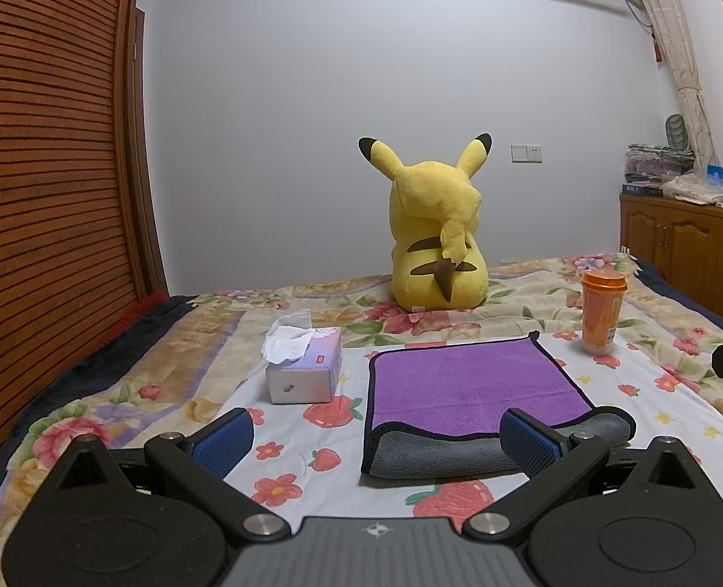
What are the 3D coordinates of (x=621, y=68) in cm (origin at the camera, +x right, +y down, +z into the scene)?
(145.4, -133.5, 152.7)

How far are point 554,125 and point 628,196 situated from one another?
21.98 inches

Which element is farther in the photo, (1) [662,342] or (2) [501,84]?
(2) [501,84]

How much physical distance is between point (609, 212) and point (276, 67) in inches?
74.96

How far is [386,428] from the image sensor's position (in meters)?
0.36

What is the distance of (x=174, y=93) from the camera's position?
5.412 feet

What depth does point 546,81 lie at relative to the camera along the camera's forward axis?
63.16 inches

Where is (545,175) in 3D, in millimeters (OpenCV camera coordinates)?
(931, -622, 1743)

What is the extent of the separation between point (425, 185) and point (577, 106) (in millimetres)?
1507

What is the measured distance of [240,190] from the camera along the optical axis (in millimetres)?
1798

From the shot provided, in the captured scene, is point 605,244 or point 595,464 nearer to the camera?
point 595,464

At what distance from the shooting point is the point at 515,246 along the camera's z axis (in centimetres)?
185.1

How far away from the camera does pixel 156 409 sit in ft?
1.69

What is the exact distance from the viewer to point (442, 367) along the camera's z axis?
57.0 centimetres

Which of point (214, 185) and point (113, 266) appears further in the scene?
point (214, 185)

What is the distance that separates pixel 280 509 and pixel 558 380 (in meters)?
0.40

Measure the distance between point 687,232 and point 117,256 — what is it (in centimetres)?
207.9

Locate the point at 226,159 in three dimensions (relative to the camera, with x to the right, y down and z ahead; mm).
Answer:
(-675, -675, 1755)

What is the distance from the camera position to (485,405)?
45.0 centimetres

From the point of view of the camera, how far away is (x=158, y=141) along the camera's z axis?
1.72 meters

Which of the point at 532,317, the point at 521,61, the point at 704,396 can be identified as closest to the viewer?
the point at 704,396

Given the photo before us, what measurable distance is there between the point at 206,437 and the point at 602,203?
221.1 centimetres

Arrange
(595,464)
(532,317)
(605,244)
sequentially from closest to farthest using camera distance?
1. (595,464)
2. (532,317)
3. (605,244)
